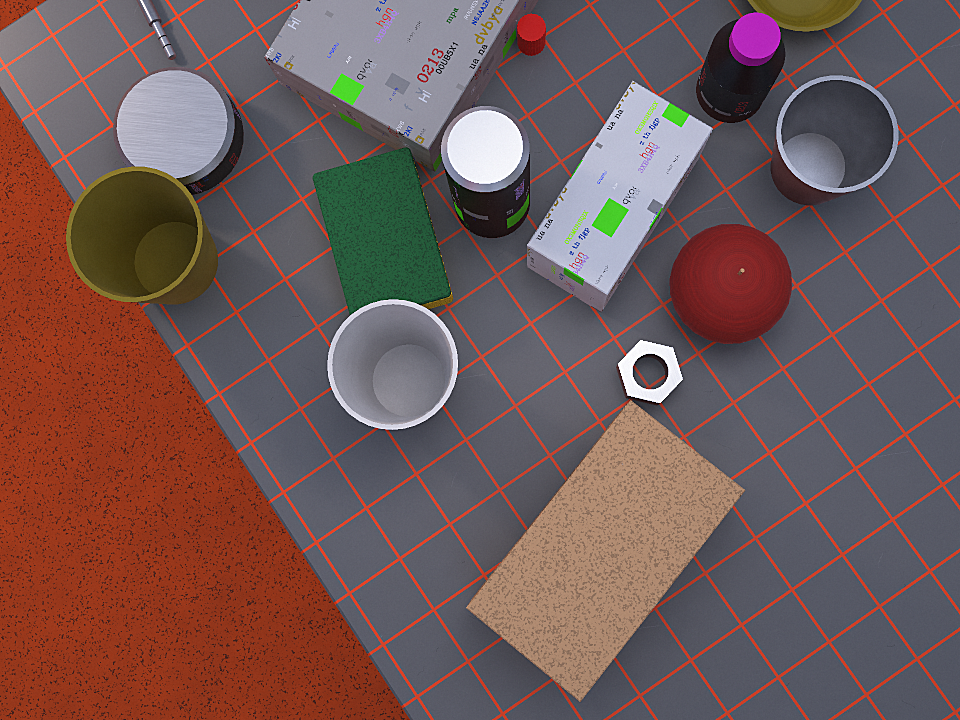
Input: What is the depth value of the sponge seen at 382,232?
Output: 82 cm.
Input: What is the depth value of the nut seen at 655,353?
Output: 81 cm.
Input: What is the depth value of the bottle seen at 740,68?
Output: 77 cm.
